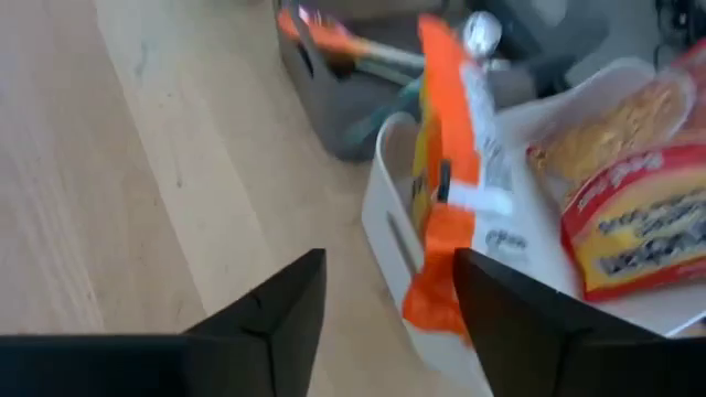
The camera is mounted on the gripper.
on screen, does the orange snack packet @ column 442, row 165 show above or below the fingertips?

above

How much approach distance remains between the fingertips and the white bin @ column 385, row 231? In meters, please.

0.079 m

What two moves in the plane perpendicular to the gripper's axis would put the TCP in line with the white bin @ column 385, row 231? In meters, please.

right by 0.006 m and down by 0.028 m

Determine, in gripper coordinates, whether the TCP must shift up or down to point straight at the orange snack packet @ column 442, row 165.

up

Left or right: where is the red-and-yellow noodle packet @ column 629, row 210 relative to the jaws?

right

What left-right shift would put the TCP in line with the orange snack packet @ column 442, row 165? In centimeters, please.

right by 1.8 cm

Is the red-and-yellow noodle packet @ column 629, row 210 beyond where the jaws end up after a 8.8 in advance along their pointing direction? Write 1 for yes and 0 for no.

0

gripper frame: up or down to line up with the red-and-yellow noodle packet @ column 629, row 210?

down

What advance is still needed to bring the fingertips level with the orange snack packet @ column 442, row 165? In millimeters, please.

18 mm

